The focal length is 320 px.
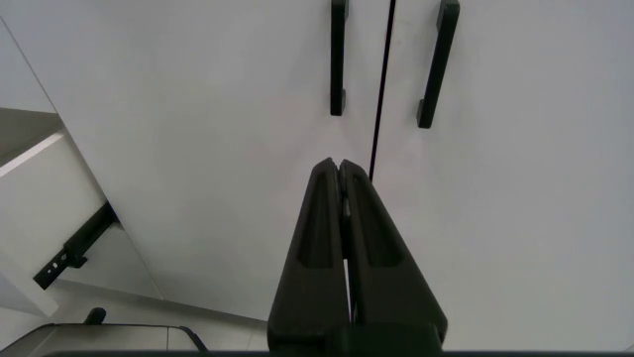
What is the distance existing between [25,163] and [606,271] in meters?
0.705

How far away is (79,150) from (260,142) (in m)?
0.290

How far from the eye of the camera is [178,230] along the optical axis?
19.48 inches

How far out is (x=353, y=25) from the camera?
0.262 meters

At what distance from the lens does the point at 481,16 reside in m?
0.241

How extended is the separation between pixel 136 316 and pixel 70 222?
1.257 feet

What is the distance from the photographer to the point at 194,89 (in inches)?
13.04

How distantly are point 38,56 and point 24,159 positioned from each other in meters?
0.132

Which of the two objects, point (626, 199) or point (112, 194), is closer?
point (626, 199)

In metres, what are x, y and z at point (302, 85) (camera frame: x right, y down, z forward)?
(-0.012, -0.089, 0.305)

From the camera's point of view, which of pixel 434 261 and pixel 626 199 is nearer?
pixel 626 199

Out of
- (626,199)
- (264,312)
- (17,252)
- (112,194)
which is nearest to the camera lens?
(626,199)

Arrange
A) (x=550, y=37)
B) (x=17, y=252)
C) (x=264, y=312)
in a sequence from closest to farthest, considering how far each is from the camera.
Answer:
1. (x=550, y=37)
2. (x=17, y=252)
3. (x=264, y=312)

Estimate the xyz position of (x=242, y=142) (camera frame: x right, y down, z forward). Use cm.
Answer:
(-8.2, -4.2, 36.1)

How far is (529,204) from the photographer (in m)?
0.339

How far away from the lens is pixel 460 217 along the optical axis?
368mm

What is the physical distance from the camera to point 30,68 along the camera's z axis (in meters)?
0.360

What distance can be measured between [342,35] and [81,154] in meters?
0.390

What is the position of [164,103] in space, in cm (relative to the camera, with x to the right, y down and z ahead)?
(-16.4, -8.3, 35.0)

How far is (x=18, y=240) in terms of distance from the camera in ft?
1.289

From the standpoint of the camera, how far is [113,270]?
62.9 cm

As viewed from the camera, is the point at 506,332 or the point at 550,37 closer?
the point at 550,37

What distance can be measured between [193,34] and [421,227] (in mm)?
320
